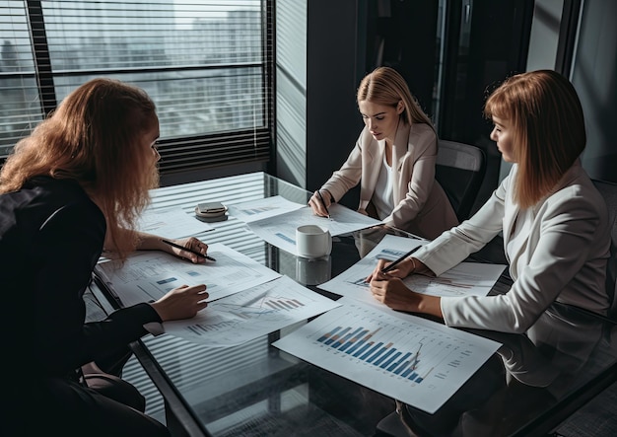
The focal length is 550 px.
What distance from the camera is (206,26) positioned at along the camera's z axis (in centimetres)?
281

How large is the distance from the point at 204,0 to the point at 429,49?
1.28m

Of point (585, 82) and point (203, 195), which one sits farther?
point (585, 82)

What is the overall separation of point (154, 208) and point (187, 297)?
846 mm

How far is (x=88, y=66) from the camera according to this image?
101 inches

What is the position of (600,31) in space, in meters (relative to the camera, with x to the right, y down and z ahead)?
(1.26, -0.81, 2.37)

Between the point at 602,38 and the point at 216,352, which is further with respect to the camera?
the point at 602,38

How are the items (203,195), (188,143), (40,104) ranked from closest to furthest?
(203,195) → (40,104) → (188,143)

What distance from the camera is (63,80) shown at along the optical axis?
2.50 metres

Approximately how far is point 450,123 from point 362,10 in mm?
836

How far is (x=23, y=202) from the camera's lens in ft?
3.37

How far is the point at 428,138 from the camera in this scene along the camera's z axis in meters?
2.03

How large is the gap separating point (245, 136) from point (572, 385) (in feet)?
7.97

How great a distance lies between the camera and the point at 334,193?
202 cm

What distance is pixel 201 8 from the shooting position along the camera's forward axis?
2762 millimetres

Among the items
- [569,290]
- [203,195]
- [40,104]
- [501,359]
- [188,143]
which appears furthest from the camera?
[188,143]

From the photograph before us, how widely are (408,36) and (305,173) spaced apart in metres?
0.97

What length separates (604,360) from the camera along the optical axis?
100cm

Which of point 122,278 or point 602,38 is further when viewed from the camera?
point 602,38

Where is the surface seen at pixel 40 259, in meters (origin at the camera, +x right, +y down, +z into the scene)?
(-0.47, 0.07, 0.97)

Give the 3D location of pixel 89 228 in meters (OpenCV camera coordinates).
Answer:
(-0.40, 0.02, 1.01)

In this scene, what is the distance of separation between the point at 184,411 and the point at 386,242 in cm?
84

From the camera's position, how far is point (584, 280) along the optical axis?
1.24m
